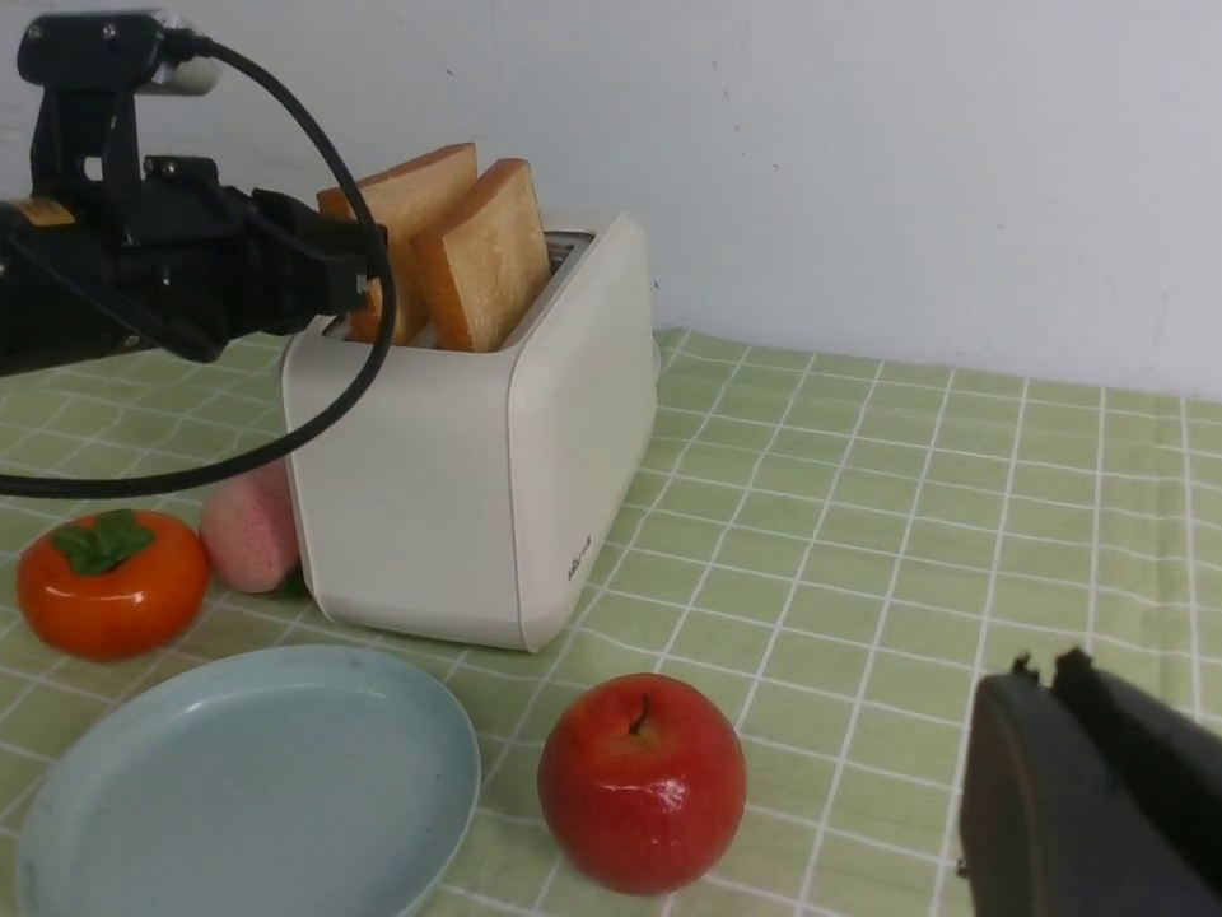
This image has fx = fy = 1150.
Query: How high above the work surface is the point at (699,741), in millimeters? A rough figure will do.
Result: Its height is 67mm.
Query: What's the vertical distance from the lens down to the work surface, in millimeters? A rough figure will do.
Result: The camera is at 383mm.
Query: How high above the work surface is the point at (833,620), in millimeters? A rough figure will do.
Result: Its height is 0mm.
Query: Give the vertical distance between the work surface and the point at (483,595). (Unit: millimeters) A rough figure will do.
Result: Its height is 55mm.
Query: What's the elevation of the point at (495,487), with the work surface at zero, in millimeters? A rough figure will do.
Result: Its height is 115mm.
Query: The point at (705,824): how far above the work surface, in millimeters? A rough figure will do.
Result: Its height is 47mm.
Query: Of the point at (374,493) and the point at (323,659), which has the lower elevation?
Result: It's the point at (323,659).
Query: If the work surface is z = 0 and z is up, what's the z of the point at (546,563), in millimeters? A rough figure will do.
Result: Its height is 70mm.
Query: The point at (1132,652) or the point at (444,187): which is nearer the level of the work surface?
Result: The point at (1132,652) is lower.
